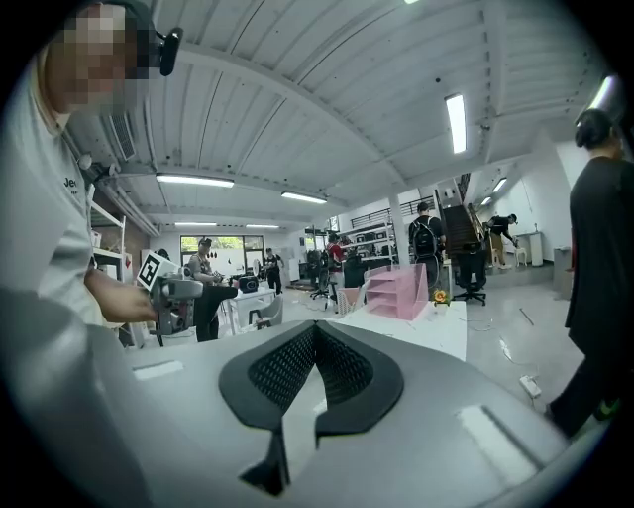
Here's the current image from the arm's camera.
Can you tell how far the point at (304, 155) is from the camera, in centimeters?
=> 229.7 centimeters
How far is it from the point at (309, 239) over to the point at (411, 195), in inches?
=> 279.7 inches
